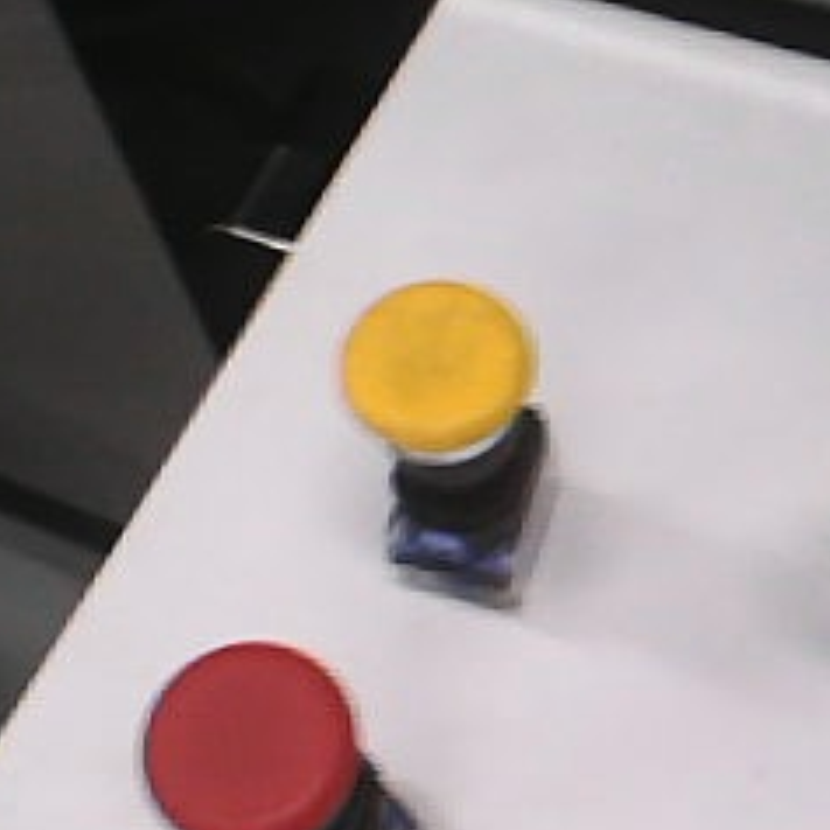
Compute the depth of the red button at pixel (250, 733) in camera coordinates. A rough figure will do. ~292 millimetres.
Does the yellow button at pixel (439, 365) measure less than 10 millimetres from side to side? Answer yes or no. No.
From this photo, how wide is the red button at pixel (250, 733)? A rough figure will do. ~35 millimetres.
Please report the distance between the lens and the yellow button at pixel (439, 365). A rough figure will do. ~322 millimetres.
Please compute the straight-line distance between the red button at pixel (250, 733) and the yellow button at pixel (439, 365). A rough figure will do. ~78 millimetres.
